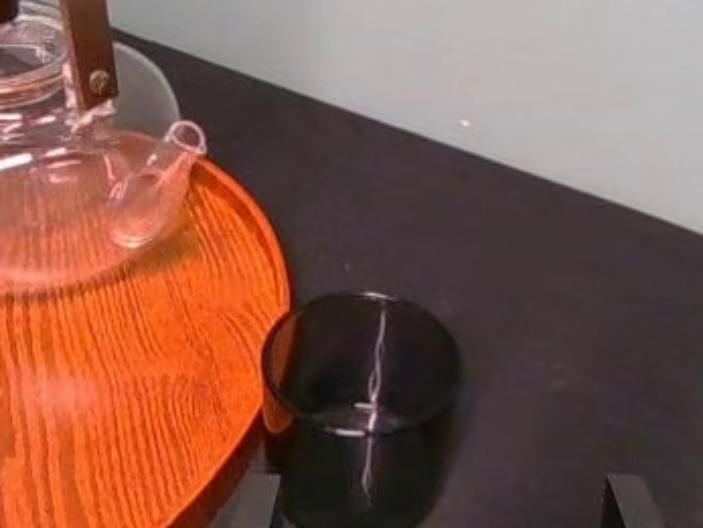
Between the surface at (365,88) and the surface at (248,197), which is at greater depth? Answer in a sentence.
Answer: The surface at (365,88) is the more distant one.
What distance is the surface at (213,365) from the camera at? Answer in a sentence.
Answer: The camera is 33.3cm from the surface at (213,365).
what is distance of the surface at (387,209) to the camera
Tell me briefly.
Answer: 43.3cm, roughly.
